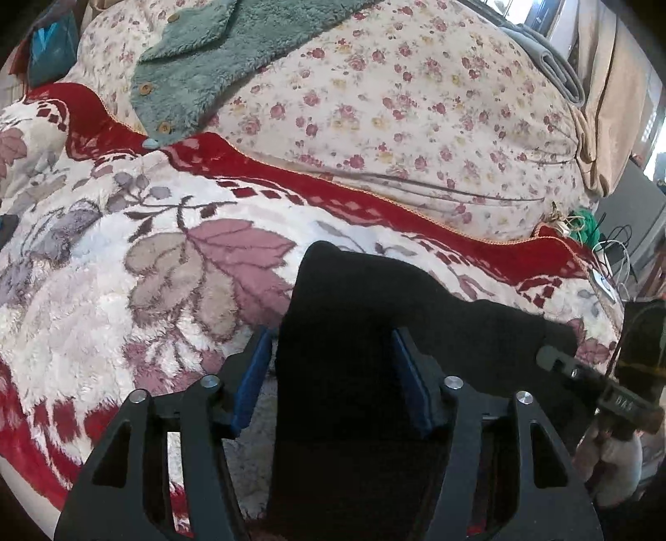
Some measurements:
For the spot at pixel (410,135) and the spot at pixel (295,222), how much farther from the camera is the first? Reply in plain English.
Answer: 5.3 inches more distance.
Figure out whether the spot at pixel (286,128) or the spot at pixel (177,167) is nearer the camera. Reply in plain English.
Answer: That would be the spot at pixel (177,167).
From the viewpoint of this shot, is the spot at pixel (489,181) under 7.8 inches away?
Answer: No
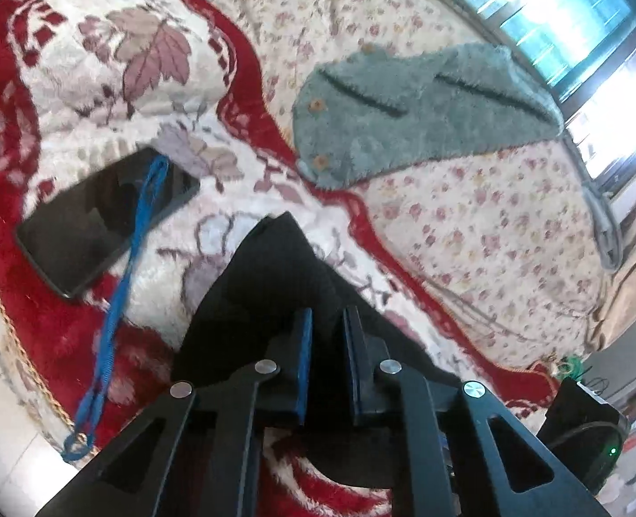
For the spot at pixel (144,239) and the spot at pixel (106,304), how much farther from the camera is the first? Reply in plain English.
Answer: 1.6 inches more distance.
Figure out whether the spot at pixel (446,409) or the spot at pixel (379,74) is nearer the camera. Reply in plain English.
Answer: That would be the spot at pixel (446,409).
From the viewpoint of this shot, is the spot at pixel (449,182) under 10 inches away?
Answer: No
